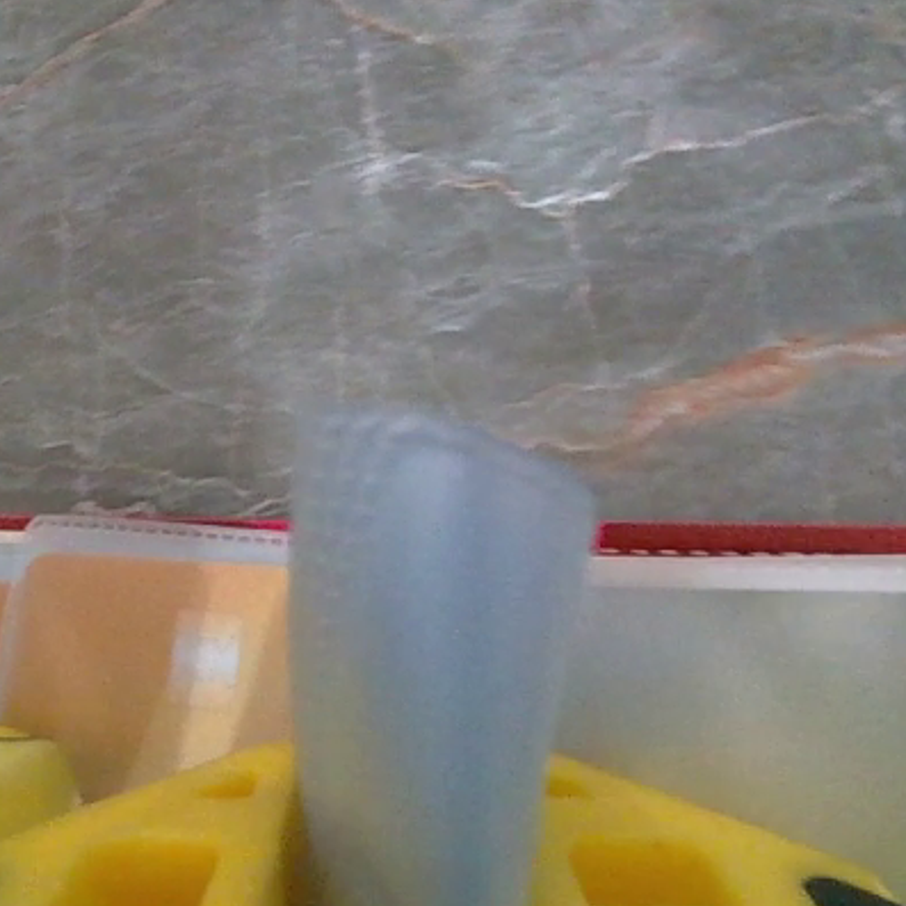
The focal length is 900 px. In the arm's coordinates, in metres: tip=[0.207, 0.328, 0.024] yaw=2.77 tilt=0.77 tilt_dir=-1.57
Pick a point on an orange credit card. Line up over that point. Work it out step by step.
Orange credit card: pixel (135, 640)
Where the gripper would land: (398, 784)
Offset right in the picture ~ -0.034 m
Offset up in the picture ~ 0.016 m
Picture right, in the arm's axes = (cos(yaw), sin(yaw)) = (cos(2.77), sin(2.77)) = (-0.932, 0.363)
Picture up, in the arm's axes = (-sin(yaw), cos(yaw)) = (-0.363, -0.932)
Move = offset right * picture right + offset up * picture up = -0.034 * (-0.932, 0.363) + 0.016 * (-0.363, -0.932) = (0.026, -0.027) m
Target = tip + move = (0.207, 0.328) + (0.026, -0.027) = (0.233, 0.301) m
Distance to move = sqrt(0.026**2 + (-0.027)**2) = 0.037 m
Lined up before moving (within 0.02 m)? 0.037 >= 0.02, so no
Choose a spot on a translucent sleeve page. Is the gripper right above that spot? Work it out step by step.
Translucent sleeve page: pixel (430, 662)
Where the gripper would land: (398, 784)
Offset right in the picture ~ 0.011 m
Offset up in the picture ~ 0.012 m
Picture right, in the arm's axes = (cos(yaw), sin(yaw)) = (cos(2.77), sin(2.77)) = (-0.932, 0.363)
Picture up, in the arm's axes = (-sin(yaw), cos(yaw)) = (-0.363, -0.932)
Move = offset right * picture right + offset up * picture up = 0.011 * (-0.932, 0.363) + 0.012 * (-0.363, -0.932) = (-0.015, -0.007) m
Target = tip + move = (0.207, 0.328) + (-0.015, -0.007) = (0.192, 0.321) m
Distance to move = sqrt((-0.015)**2 + (-0.007)**2) = 0.017 m
Lined up (within 0.02 m)? 0.017 < 0.02, so yes
